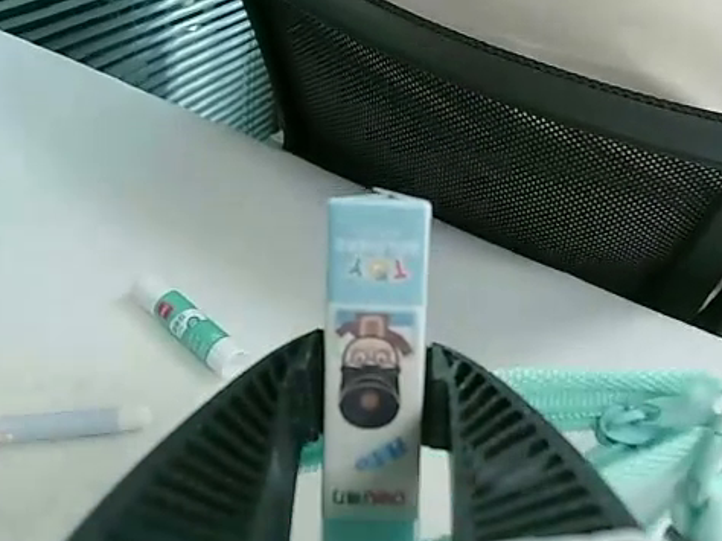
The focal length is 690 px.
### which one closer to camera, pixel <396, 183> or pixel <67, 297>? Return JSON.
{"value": "pixel <67, 297>"}

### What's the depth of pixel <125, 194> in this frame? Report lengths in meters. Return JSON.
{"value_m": 0.475}

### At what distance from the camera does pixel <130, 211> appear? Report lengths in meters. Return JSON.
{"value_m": 0.463}

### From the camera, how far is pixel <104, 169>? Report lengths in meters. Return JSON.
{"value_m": 0.490}

